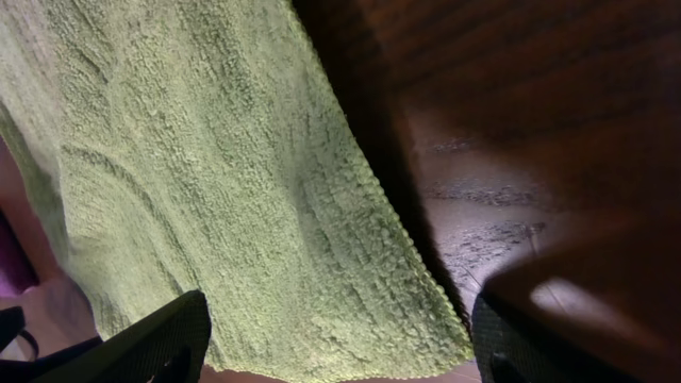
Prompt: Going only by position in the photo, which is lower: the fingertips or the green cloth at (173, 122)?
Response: the fingertips

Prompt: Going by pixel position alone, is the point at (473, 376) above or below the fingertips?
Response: below

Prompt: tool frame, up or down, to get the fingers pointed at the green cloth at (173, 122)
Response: up

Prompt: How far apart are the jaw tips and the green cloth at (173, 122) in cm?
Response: 11

